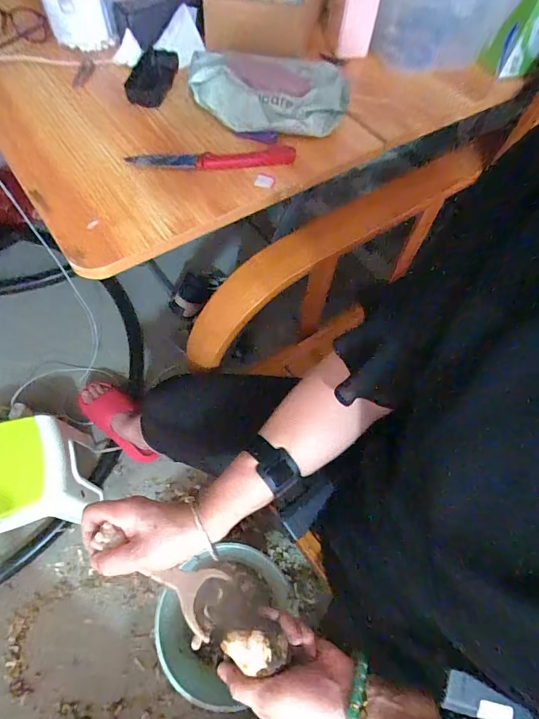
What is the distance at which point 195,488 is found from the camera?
3.097 feet

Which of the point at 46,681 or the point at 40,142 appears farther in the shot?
the point at 46,681

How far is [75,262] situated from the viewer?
0.409 meters

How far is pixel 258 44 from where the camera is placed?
74.3 centimetres

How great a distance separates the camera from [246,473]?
37.2 centimetres

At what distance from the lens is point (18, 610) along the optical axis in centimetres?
75.7

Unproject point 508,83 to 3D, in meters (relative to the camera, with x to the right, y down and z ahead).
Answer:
(0.345, -0.399, 0.629)

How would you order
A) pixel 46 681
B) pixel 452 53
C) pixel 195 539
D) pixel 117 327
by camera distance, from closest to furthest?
pixel 195 539 → pixel 452 53 → pixel 46 681 → pixel 117 327

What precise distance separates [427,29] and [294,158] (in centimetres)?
33.8

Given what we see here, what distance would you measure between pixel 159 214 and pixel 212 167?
99 mm

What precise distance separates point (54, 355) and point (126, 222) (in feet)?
2.619

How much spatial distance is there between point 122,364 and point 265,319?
60.1cm

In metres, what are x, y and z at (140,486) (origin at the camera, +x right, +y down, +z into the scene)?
(-0.321, 0.316, 0.919)

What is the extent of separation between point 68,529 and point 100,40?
924 millimetres

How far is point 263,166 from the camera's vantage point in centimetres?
50.3

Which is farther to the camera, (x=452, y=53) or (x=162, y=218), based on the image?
(x=452, y=53)

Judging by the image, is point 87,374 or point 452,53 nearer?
point 452,53

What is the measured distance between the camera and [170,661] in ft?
1.814

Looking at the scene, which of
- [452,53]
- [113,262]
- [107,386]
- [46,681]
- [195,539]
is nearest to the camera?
[195,539]

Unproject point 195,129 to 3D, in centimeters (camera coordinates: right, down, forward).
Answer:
(-10.0, -29.8, 53.7)

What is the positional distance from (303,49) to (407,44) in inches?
9.21

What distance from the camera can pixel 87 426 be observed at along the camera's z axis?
38.44 inches

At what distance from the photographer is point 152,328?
118.0cm
